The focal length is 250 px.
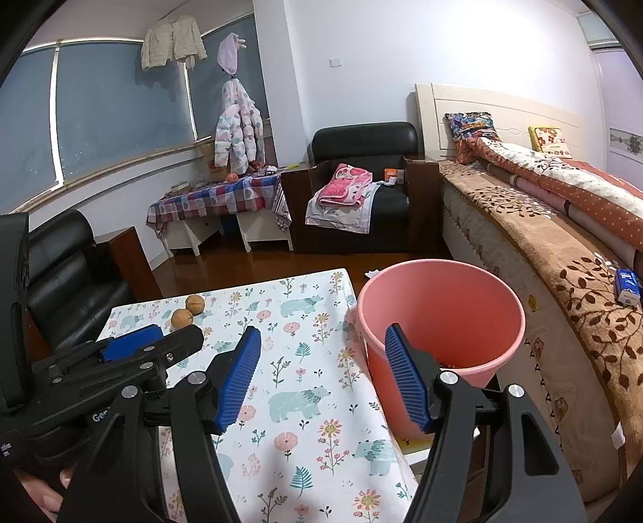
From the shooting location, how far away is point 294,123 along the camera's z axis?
175.2 cm

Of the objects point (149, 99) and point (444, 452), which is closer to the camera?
point (444, 452)

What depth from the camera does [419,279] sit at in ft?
1.216

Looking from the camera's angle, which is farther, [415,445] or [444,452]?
[415,445]

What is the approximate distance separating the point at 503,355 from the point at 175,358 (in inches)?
10.74

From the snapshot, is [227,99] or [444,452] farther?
[227,99]

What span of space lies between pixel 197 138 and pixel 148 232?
1145 mm

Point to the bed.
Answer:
(542,241)

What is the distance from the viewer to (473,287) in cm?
32.9

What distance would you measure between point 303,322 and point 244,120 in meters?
1.773

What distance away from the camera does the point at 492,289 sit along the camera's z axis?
299mm

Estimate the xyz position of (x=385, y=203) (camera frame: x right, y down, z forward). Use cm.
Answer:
(34.4, -33.7, 129.1)

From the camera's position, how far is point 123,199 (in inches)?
56.64

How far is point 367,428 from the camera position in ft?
0.608

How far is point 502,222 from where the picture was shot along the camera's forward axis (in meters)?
0.552

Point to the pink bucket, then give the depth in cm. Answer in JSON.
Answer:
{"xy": [442, 290], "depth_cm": 36.5}

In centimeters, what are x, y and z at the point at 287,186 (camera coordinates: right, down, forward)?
(-20.2, -46.7, 139.3)

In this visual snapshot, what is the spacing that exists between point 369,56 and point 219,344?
6.996 ft

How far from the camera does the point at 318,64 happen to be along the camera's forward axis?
1.528 meters
